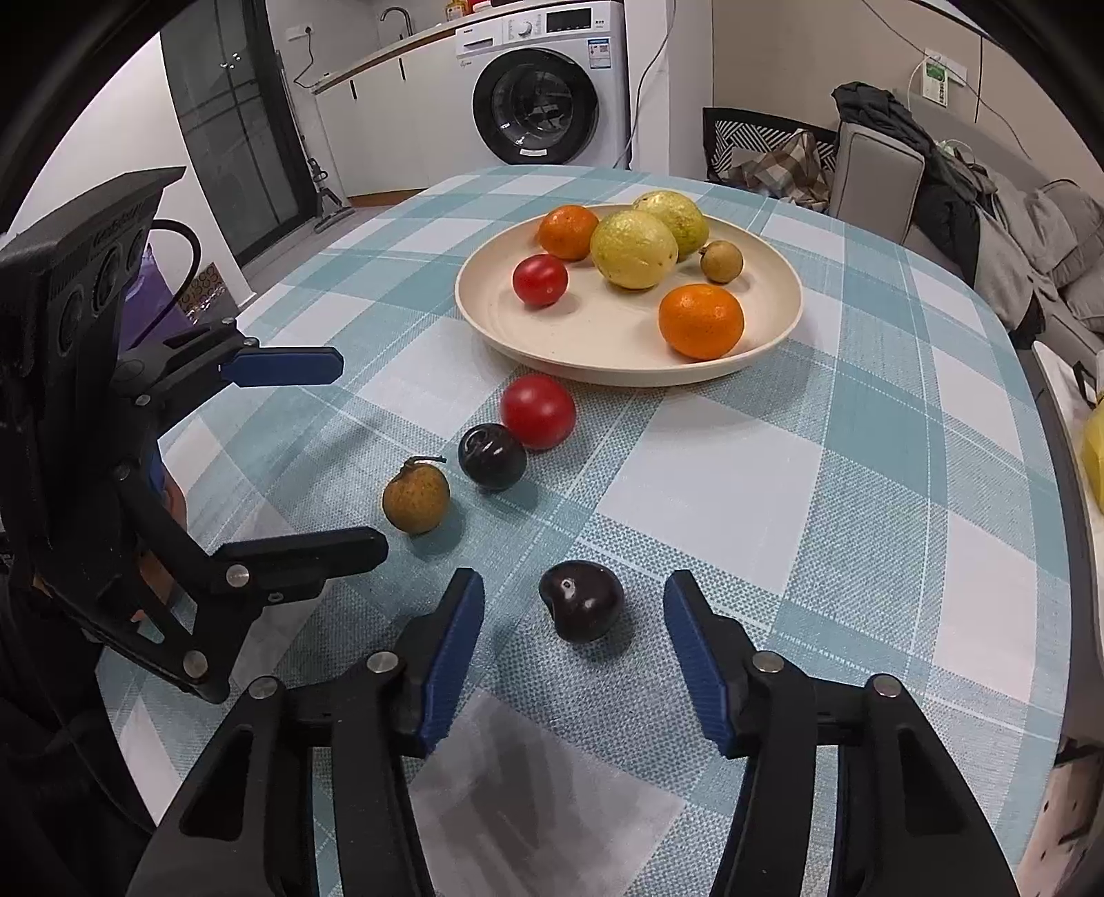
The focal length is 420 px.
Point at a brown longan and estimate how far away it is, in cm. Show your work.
Position in the image: (416, 497)
Opposite edges: (416, 456), (416, 536)
Apparent size = 536 - 456 = 80 px
Actual size ≈ 3.0 cm
Distance = focal length × actual size / apparent size = 420 × 3.0 / 80 = 15.8 cm
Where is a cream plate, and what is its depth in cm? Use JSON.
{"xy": [608, 344], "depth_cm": 21.8}
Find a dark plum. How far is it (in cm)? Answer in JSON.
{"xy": [491, 457], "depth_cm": 15.5}
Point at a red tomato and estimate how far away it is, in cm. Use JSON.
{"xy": [537, 412], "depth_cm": 16.7}
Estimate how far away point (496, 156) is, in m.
1.345
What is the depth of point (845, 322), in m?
0.226
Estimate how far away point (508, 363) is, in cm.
21.9
